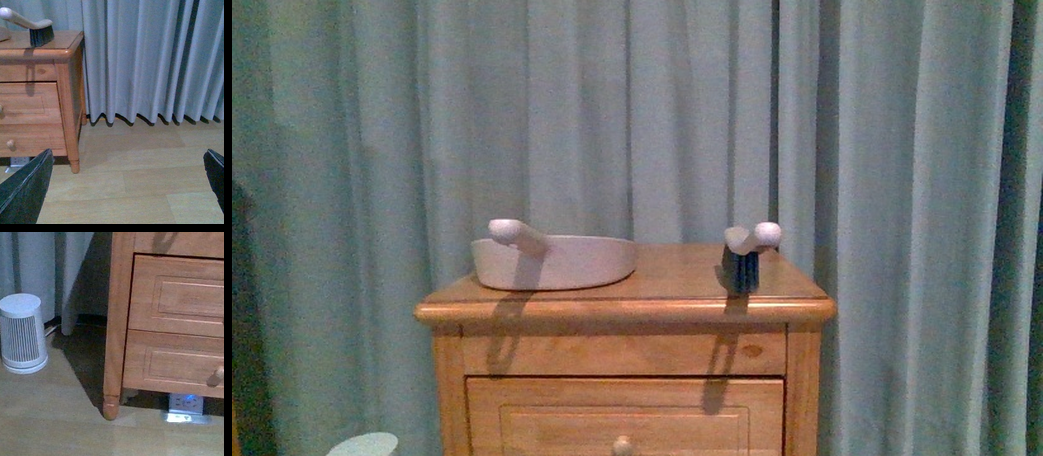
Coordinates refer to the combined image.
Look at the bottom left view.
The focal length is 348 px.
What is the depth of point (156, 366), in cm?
69.1
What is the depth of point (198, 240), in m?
0.555
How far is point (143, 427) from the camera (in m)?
0.792
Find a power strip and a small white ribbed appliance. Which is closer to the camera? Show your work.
Power strip: pixel (186, 406), depth ≈ 78.6 cm
Small white ribbed appliance: pixel (22, 334), depth ≈ 91.6 cm
Depths: 78.6 < 91.6
Answer: power strip
